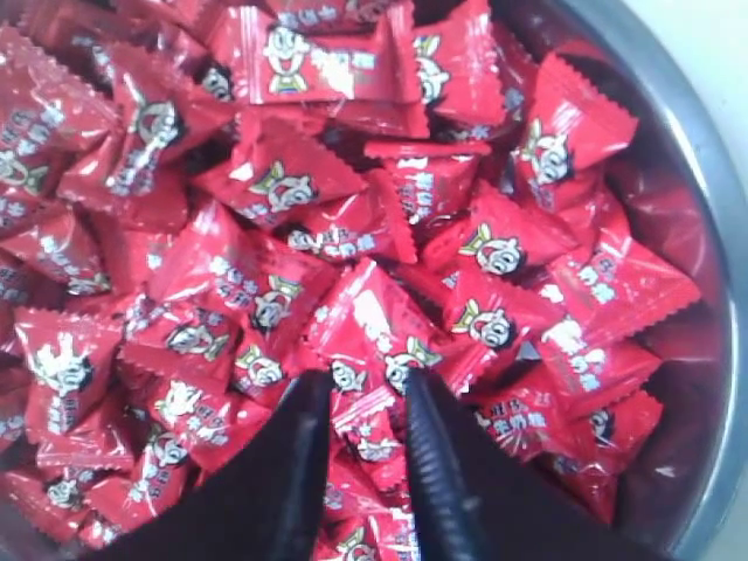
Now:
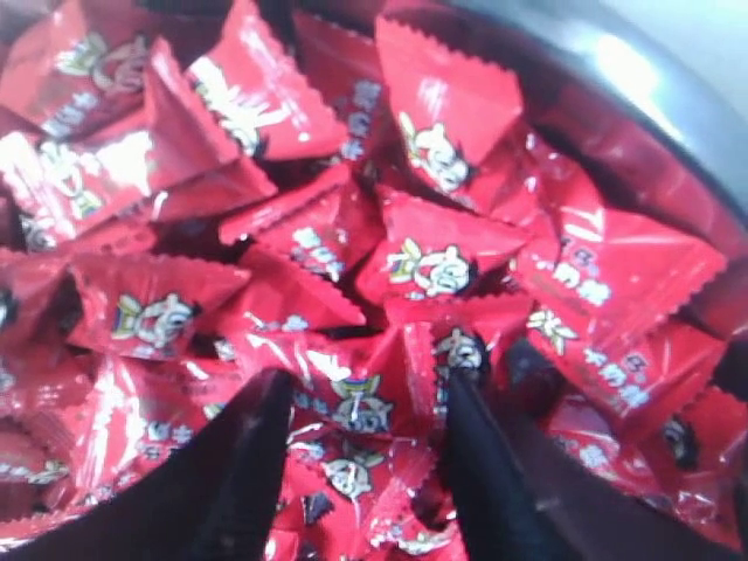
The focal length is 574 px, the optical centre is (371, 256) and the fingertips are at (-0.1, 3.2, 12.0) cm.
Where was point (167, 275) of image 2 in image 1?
[313, 160]
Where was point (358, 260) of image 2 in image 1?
[442, 216]
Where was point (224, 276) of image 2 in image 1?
[349, 180]
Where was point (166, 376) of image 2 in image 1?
[251, 240]
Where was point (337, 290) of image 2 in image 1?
[409, 229]
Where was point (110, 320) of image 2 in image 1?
[257, 175]
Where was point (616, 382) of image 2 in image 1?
[579, 370]
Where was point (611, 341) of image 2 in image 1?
[598, 335]
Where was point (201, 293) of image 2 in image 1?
[324, 185]
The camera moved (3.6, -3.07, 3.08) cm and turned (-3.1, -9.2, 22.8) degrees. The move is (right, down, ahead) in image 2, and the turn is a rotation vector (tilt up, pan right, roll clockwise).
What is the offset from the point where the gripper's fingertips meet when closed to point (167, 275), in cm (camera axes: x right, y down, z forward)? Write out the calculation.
Match in image 1: (313, 160)
Lens distortion: small
Corrected for the turn = (313, 160) rotated by (3.1, 9.2, -22.8) degrees = (364, 141)
Parallax in x = 364 − 167 = 197 px
Pixels from centre = 364 − 371 = -7 px
Depth = (focal length × move right − pixels from centre × move ahead) / parallax = (574 × 3.6 − (-7) × 3.08) / 197 = (2066.4 − (-21.56)) / 197 = 2087.96 / 197 = 10.6 cm
Right of the camera = (x − centre x) × depth / focal length = (167 − 371) × 10.6 / 574 = -3.8 cm
Down from the camera = (y − centre y) × depth / focal length = (275 − 256) × 10.6 / 574 = 0.4 cm
From the fingertips = (right, down, depth) − fingertips = (-3.8, 0.4, 10.6) − (-0.1, 3.2, 12.0) = (-3.7, -2.8, -1.4) cm
Would closing now pinch that exact spot? no
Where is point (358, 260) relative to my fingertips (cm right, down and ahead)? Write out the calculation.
Match in image 1: (442, 216)
Lens distortion: small
Corrected for the turn = (442, 216) rotated by (3.1, 9.2, -22.8) degrees = (508, 140)
Parallax in x = 508 − 358 = 150 px
Pixels from centre = 508 − 371 = 137 px
Depth = (focal length × move right − pixels from centre × move ahead) / parallax = (574 × 3.6 − 137 × 3.08) / 150 = (2066.4 − 421.96) / 150 = 1644.44 / 150 = 11.0 cm
Right of the camera = (x − centre x) × depth / focal length = (358 − 371) × 11.0 / 574 = -0.2 cm
Down from the camera = (y − centre y) × depth / focal length = (260 − 256) × 11.0 / 574 = 0.1 cm
From the fingertips = (right, down, depth) − fingertips = (-0.2, 0.1, 11.0) − (-0.1, 3.2, 12.0) = (-0.1, -3.1, -1.0) cm
Would closing now pinch that exact spot? no
